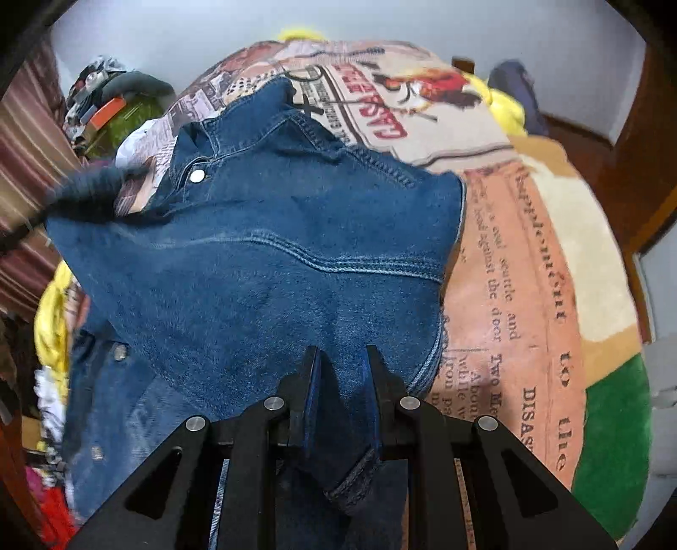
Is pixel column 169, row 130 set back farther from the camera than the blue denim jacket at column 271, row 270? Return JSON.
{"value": true}
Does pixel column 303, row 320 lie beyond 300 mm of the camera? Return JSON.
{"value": false}
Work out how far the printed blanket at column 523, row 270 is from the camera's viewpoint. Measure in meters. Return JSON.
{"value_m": 0.156}
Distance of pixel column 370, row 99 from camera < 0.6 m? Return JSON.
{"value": true}
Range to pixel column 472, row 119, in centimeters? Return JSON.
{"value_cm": 24.3}
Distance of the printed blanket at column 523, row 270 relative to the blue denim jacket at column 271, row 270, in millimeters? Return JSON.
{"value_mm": 175}
